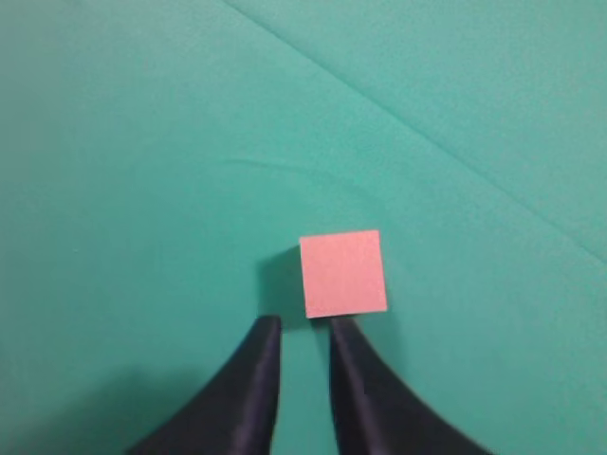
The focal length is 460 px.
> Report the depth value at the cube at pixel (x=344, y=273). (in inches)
6.9 inches
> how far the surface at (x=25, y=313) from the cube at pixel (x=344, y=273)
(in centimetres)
15.4 centimetres
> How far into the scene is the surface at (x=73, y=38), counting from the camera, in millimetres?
240 millimetres
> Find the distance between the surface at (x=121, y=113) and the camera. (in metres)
0.233 metres
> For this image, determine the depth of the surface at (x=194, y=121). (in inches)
9.1 inches
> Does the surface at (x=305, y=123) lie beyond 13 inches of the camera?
no
